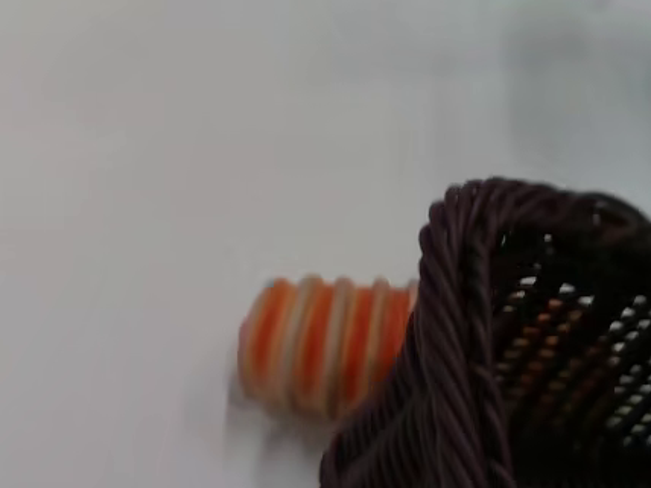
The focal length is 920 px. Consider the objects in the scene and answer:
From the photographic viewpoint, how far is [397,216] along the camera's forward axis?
501 mm

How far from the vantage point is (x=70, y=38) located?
1.893ft

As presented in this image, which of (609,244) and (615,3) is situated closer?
(609,244)

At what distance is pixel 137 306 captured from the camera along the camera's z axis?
1.513ft

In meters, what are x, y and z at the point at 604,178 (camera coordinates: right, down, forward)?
(0.152, -0.036, 0.524)

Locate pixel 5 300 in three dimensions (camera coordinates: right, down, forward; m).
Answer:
(-0.162, 0.028, 0.460)

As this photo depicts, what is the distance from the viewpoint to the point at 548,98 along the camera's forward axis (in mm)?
559

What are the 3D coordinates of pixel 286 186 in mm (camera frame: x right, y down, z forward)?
(-21, -32, 512)

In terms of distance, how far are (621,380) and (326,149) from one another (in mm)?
214

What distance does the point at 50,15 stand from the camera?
58.9cm

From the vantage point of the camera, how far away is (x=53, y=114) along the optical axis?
1.765 feet

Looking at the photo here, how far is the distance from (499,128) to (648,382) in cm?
20.1

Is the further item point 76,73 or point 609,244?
point 76,73

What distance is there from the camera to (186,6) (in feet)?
1.959

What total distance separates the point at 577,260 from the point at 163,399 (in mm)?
200

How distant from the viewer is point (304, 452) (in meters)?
0.417

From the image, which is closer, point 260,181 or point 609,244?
point 609,244

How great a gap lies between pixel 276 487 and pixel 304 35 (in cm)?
29.6

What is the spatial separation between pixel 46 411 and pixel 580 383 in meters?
0.238

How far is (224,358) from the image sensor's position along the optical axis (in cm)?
44.6

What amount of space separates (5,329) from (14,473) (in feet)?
0.256
